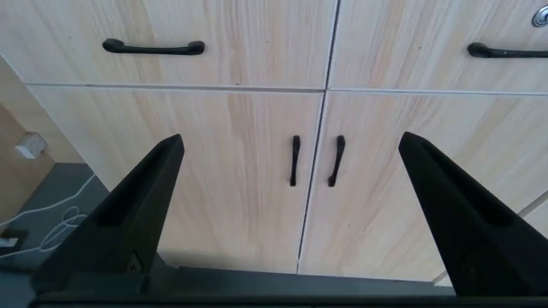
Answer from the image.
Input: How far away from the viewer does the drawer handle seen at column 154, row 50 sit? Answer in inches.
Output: 14 inches
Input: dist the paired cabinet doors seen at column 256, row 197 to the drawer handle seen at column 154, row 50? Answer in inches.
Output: 14 inches
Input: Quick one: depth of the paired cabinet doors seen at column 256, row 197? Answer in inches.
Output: 24 inches
